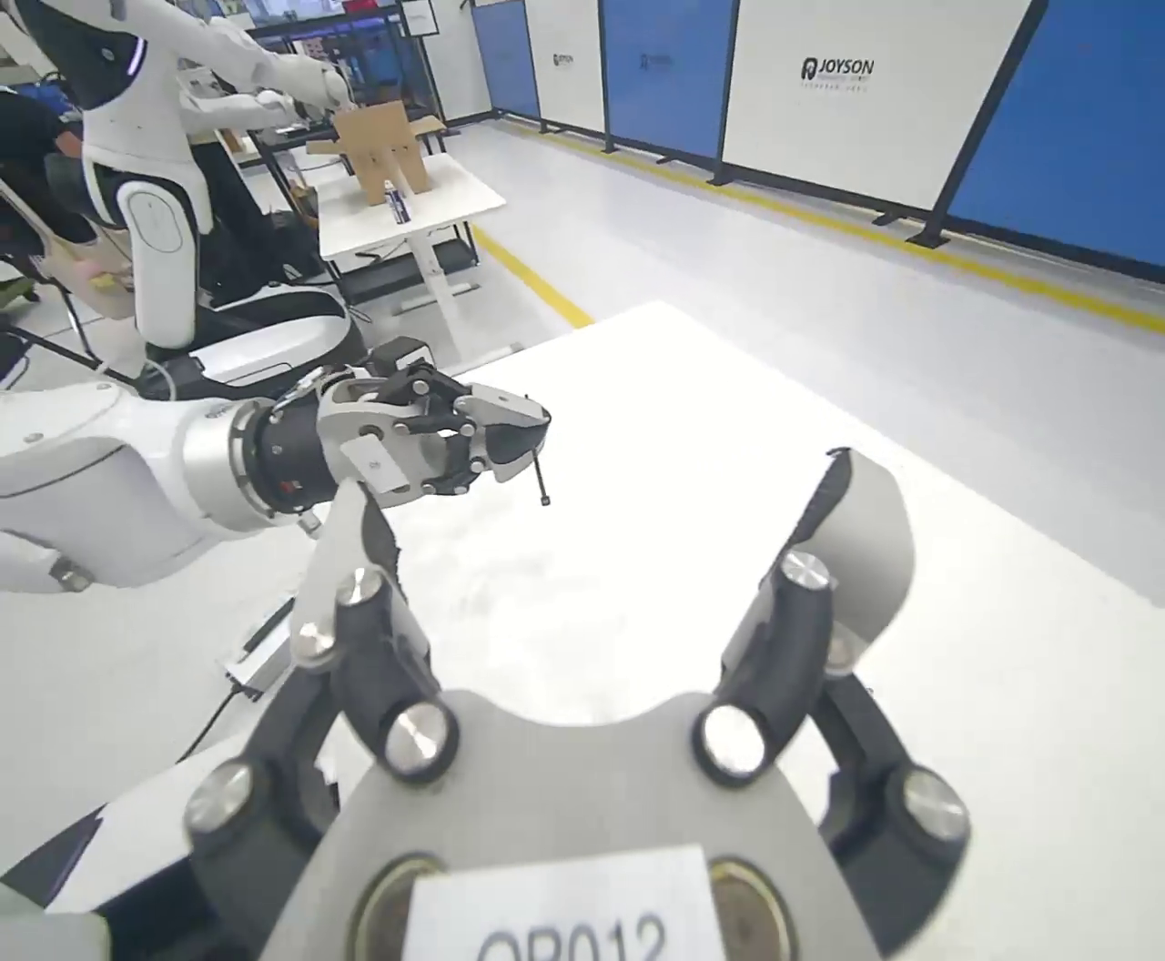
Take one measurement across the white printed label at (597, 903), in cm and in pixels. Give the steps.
Actual size ≈ 3.2 cm
Edge pixels: (411, 903), (713, 903)
Size in the image = 713 − 411 = 302 px
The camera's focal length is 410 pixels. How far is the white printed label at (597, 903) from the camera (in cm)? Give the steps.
Depth = focal length × actual size ÷ size in the image = 410 × 3.2 ÷ 302 = 4.3 cm
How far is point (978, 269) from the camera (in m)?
1.589
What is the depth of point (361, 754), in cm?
30.1
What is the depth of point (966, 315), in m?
1.455
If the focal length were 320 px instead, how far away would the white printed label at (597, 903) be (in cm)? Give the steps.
Depth = focal length × actual size ÷ size in the image = 320 × 3.2 ÷ 302 = 3.4 cm
